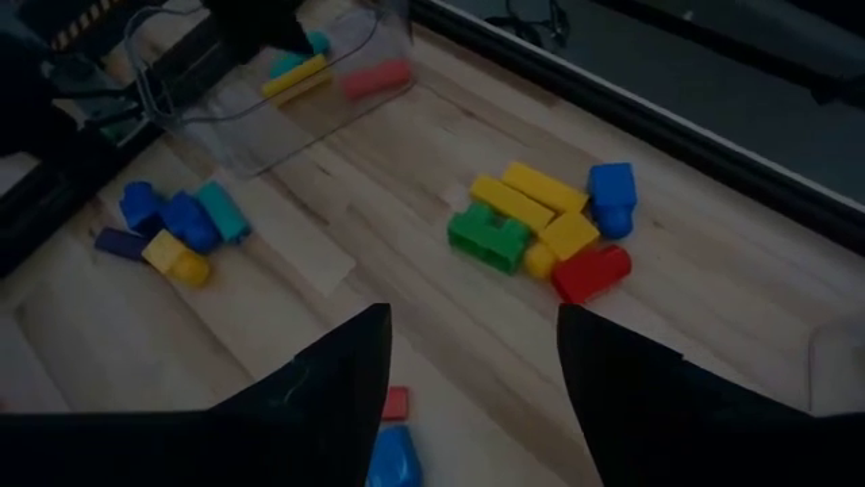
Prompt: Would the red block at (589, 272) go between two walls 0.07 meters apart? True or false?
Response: true

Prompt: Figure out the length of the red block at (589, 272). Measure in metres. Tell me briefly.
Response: close to 0.06 meters

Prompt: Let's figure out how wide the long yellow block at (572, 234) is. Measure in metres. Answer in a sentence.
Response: My estimate is 0.04 meters.

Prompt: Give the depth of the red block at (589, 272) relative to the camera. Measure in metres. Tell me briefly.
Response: Maybe 0.34 meters.

